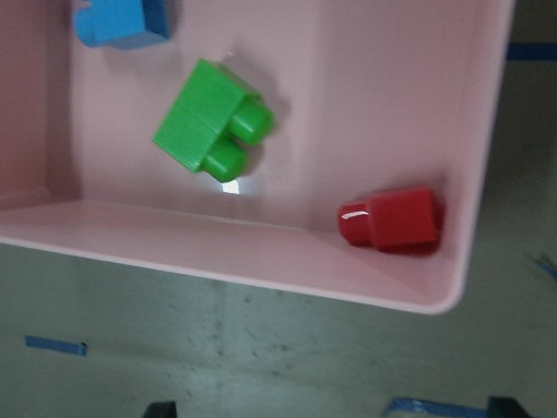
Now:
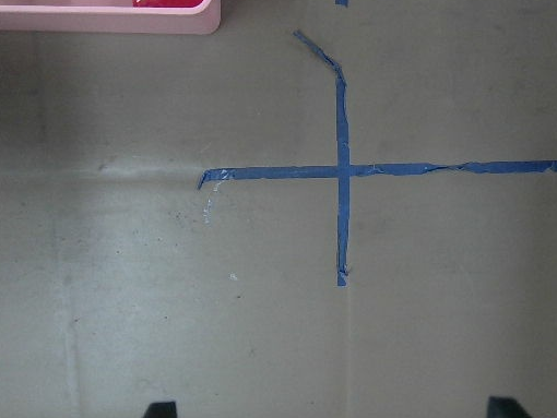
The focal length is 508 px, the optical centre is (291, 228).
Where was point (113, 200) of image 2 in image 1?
[283, 408]
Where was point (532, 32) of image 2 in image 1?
out of view
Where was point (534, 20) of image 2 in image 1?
out of view
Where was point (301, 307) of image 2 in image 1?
out of view
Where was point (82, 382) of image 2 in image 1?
out of view
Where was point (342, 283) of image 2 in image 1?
out of view
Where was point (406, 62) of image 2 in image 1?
out of view
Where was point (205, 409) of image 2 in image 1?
out of view
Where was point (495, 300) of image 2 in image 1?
out of view
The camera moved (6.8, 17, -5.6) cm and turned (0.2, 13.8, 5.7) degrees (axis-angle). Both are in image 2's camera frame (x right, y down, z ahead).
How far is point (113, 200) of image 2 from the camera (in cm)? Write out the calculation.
In image 1: (283, 408)
Lens distortion: small
Without the rotation = (283, 408) rotated by (-0.2, -13.8, -5.7) degrees = (177, 421)
Shift in y = 421 - 200 = 221 px
Pixels from centre = 421 - 228 = 193 px
Depth = (focal length × move down - pixels from centre × move ahead) / shift = (508 × 17 - 193 × (-5.6)) / 221 = (8636 - (-1080.8)) / 221 = 9716.8 / 221 = 44.0 cm
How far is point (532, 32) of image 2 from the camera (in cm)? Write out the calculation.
In image 1: out of view, so can't triangulate
Estimated depth ≈ 41.8 cm
